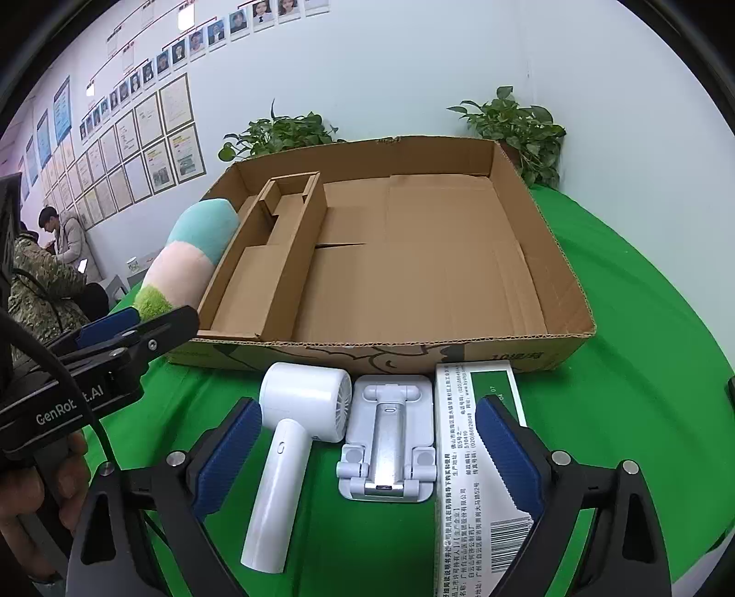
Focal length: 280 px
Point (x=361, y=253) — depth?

0.34 metres

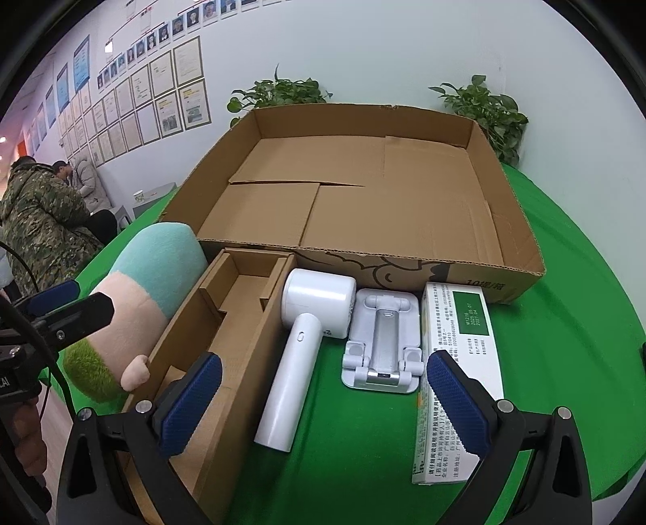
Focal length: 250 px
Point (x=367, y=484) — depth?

0.18 metres

